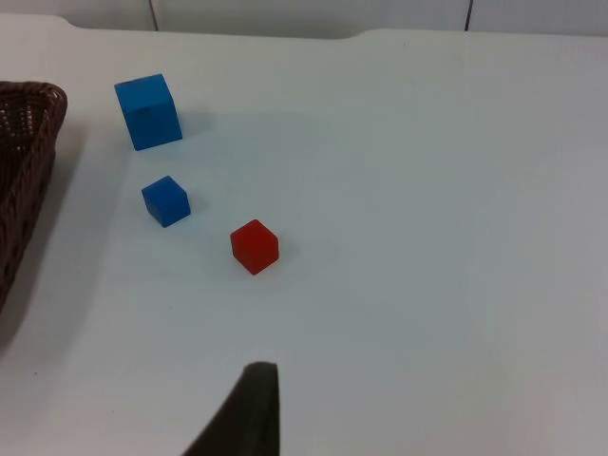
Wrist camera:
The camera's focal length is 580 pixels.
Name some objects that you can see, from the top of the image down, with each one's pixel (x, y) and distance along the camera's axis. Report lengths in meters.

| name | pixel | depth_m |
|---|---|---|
| blue cube | [147, 105] | 0.564 |
| brown wicker basket | [31, 114] | 0.550 |
| blue cube | [163, 199] | 0.511 |
| red cube | [254, 245] | 0.474 |

